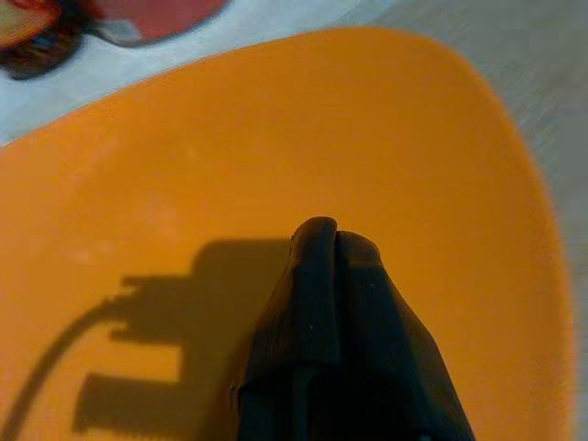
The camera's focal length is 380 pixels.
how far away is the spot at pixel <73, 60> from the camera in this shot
10.5 inches
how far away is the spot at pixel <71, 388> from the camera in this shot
4.6 inches
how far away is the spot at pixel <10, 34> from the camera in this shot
9.1 inches
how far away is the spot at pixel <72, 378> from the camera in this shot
4.7 inches
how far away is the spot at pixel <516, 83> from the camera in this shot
6.0 inches
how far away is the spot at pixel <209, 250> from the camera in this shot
5.3 inches
